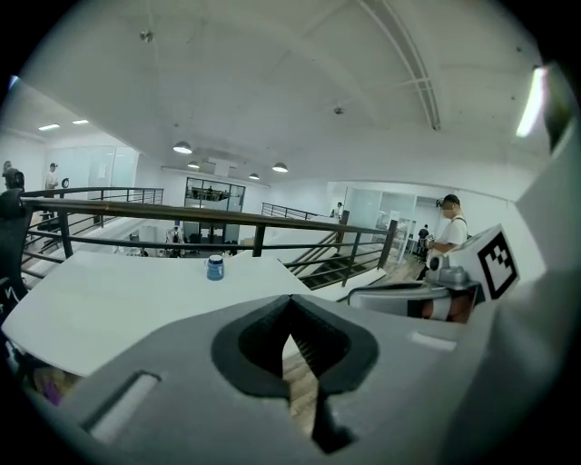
Operator: Pixel (242, 133): less than 6 m from camera? (Y/N)
Robot: Y
Operator: Depth to pixel (266, 111), please. Tell me briefly.
Robot: From the viewpoint of this photo, pixel (266, 111) is 2.95 m away.
Operator: Looking at this photo, is pixel (219, 130) farther from the camera than pixel (385, 243)? (Y/N)
Robot: Y
